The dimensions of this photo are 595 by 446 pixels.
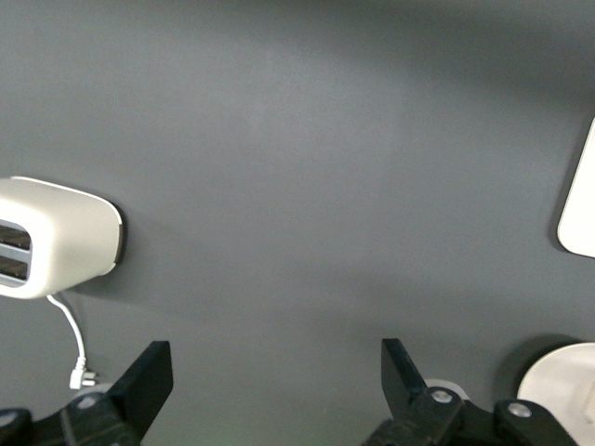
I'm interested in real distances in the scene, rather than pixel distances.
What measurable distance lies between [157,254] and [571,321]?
67.4 cm

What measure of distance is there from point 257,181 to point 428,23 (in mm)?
340

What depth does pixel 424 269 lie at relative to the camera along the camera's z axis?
566 mm

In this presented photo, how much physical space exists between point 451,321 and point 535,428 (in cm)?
52.7

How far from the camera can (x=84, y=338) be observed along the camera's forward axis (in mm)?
655

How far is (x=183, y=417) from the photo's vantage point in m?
0.657

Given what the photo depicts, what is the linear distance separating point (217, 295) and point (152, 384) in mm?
491

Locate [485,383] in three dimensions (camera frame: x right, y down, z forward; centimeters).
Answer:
(30.3, 25.6, 58.4)

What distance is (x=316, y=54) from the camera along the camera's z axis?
53.6 centimetres

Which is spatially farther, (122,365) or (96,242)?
(122,365)

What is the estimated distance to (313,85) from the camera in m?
0.543

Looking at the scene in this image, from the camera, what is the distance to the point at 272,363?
24.41 inches

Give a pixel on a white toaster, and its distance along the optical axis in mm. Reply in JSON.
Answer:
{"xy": [56, 238], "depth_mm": 464}

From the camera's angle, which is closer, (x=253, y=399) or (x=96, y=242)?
(x=96, y=242)

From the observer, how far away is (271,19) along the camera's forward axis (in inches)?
21.10

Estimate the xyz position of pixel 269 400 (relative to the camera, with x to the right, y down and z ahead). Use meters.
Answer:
(-0.055, 0.307, 0.632)

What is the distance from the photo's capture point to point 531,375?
565 millimetres

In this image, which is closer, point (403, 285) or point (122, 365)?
point (403, 285)
